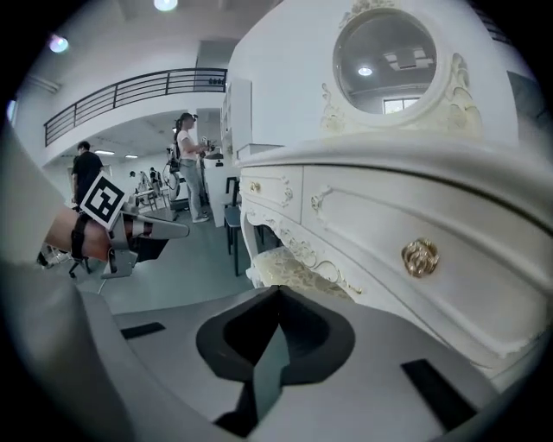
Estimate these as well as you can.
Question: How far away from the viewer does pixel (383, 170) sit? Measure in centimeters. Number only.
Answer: 10.5

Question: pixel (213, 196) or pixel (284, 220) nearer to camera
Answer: pixel (284, 220)

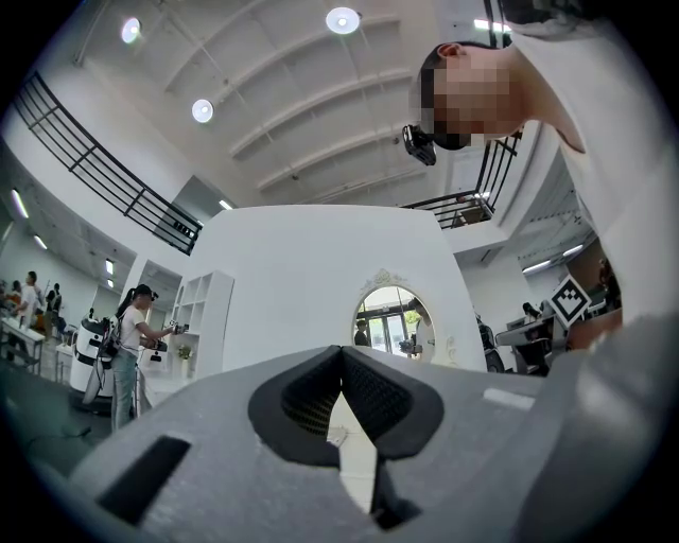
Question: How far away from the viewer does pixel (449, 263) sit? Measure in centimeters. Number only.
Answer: 85.7

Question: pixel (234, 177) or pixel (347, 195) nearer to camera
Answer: pixel (234, 177)

